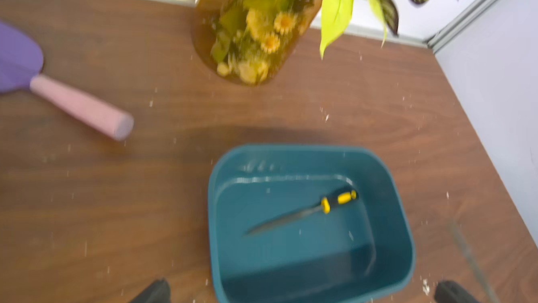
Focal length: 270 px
how far the teal storage box @ column 305, row 270 from gripper fingers
1: 10.1 inches
2: 16.7 inches
3: 27.9 inches
Answer:
1
